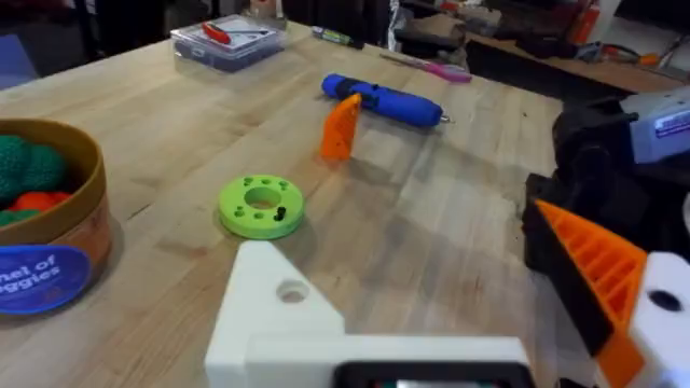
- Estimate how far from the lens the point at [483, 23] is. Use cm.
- 163.4cm
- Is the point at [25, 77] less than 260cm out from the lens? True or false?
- true
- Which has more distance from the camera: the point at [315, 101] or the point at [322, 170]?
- the point at [315, 101]
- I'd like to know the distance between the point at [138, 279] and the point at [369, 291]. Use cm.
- 20.0cm
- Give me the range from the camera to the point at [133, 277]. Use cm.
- 33.0cm
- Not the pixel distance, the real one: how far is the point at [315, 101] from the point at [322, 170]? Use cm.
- 20.1cm
